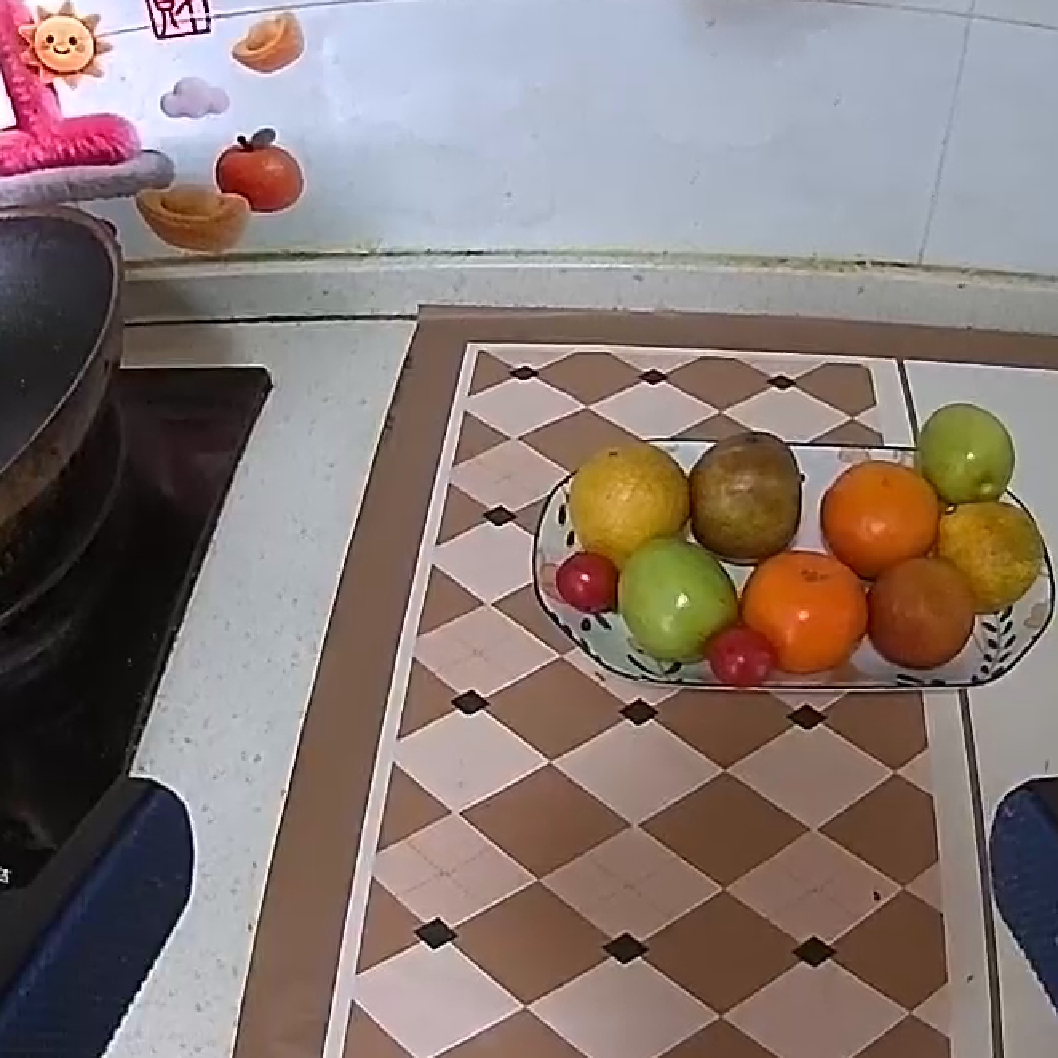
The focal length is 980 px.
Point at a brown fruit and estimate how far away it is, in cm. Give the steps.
Position in the image: (919, 606)
Edges: (922, 558), (922, 670)
Size in pixels = 670 - 558 = 112 px
Actual size ≈ 5.3 cm
Depth = focal length · actual size / size in pixels = 980 · 5.3 / 112 = 46.4 cm
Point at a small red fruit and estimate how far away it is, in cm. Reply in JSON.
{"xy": [582, 576], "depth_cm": 47.5}
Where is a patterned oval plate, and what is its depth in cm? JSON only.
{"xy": [999, 641], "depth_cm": 46.7}
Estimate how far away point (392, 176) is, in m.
0.599
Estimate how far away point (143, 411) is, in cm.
61.4
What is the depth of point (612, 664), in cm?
45.9
